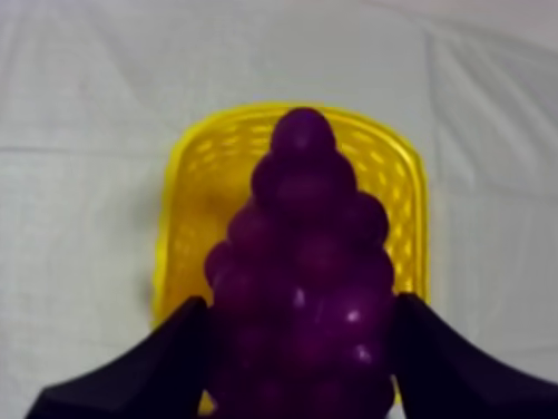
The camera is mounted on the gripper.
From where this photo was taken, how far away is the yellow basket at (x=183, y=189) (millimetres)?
I'd estimate 254 mm.
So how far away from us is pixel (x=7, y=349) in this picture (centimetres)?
Depth: 31.7 cm.
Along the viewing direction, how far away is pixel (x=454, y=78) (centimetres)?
It's roughly 40.3 cm from the lens.
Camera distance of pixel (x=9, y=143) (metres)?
0.345 m or so.
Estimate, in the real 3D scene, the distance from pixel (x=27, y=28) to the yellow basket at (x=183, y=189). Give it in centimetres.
approx 28.9 cm
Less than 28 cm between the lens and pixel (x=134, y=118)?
No.
